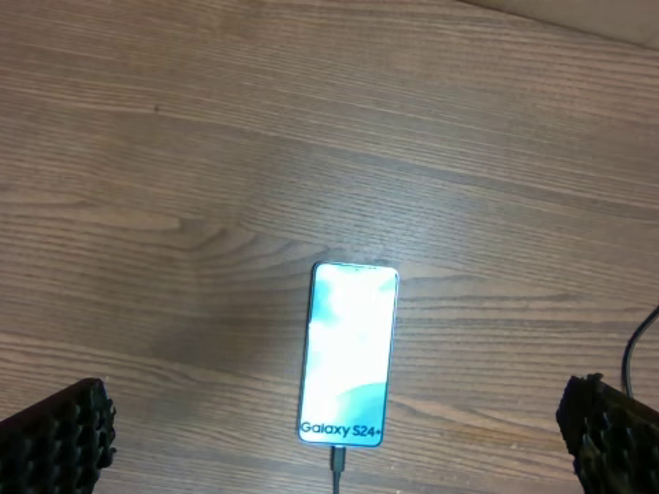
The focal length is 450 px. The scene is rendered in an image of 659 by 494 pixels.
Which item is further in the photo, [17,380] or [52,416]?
[17,380]

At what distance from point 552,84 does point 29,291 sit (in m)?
0.512

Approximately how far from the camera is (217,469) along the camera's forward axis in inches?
15.09

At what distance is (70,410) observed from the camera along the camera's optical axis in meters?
0.082

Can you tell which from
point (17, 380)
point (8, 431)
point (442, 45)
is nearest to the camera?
point (8, 431)

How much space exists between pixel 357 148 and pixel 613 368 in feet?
1.052

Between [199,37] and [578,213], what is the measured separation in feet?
1.276

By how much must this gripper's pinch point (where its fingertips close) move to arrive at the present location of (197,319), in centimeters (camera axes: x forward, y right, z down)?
(29.2, -11.4, 2.9)

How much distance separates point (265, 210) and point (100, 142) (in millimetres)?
154

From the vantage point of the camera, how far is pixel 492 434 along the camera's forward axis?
0.408 metres

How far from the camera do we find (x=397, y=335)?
15.88 inches

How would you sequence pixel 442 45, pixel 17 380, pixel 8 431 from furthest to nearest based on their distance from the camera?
pixel 442 45, pixel 17 380, pixel 8 431

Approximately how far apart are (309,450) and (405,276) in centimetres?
17.6

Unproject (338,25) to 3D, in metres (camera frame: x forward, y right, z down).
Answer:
(0.411, 0.008, -0.205)

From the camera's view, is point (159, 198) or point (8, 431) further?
point (159, 198)

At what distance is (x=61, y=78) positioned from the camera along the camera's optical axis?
386mm

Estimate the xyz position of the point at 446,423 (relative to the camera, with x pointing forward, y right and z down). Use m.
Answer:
(0.404, 0.107, 0.161)

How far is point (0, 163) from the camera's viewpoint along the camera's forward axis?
378mm

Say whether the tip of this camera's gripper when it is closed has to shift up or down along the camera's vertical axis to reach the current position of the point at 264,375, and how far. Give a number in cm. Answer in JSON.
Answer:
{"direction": "down", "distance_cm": 7.8}

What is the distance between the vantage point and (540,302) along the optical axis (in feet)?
1.370

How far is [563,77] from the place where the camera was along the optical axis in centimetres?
43.0

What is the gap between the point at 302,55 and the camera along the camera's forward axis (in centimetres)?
40.7

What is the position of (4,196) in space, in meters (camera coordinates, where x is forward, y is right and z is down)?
(0.377, -0.277, -0.043)

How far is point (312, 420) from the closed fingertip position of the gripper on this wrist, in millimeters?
313

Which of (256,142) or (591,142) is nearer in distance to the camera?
(256,142)

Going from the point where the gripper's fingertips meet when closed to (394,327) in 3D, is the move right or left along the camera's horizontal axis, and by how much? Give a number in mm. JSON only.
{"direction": "right", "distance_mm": 60}

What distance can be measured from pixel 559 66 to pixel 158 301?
17.13 inches
